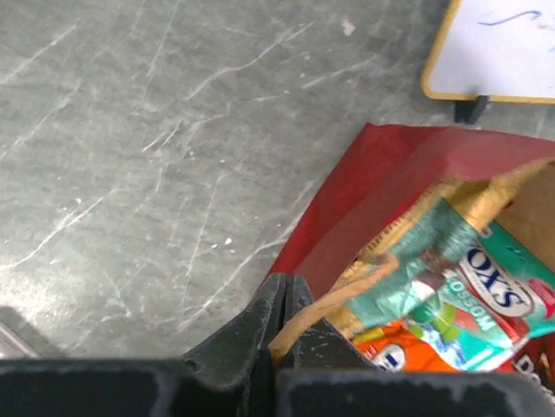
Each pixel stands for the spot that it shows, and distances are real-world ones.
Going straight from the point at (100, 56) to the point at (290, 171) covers 18 centimeters.
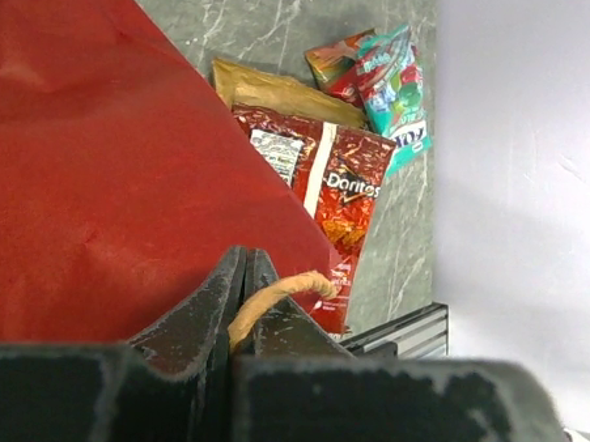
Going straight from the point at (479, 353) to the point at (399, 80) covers 57 centimeters.
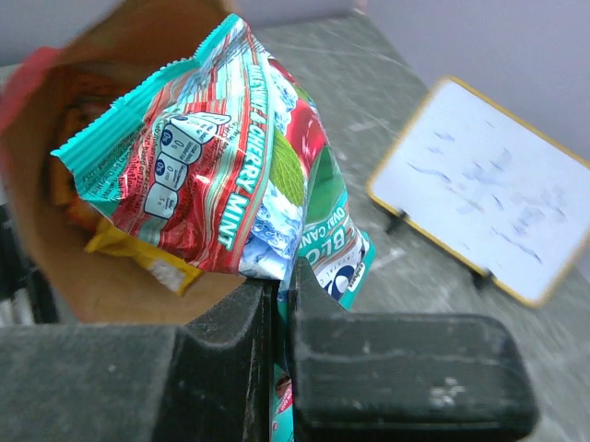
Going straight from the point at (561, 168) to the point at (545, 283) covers 16 centimeters.
